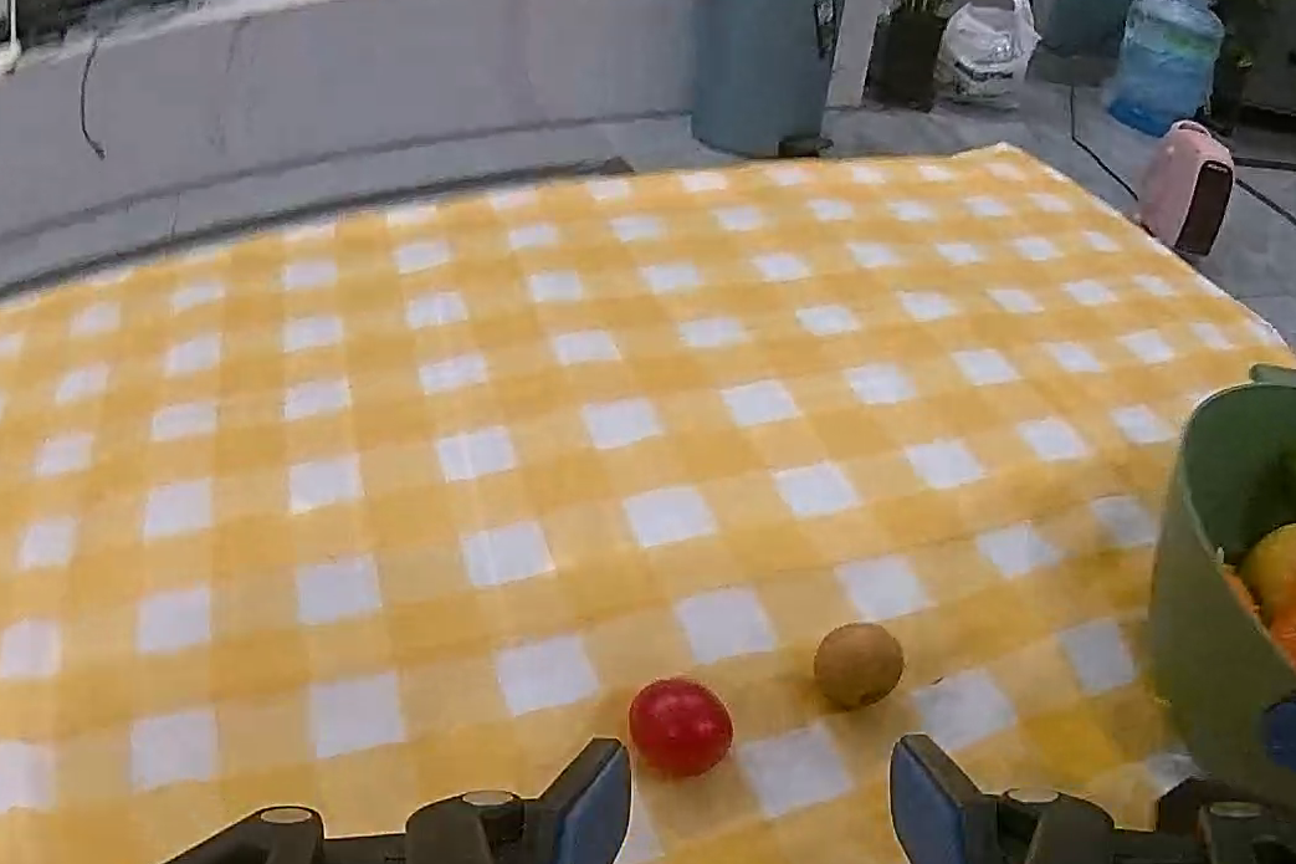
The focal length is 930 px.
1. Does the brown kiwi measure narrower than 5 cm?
yep
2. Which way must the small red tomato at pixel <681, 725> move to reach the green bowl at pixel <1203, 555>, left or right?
right
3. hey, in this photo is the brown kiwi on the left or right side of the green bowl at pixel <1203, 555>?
left
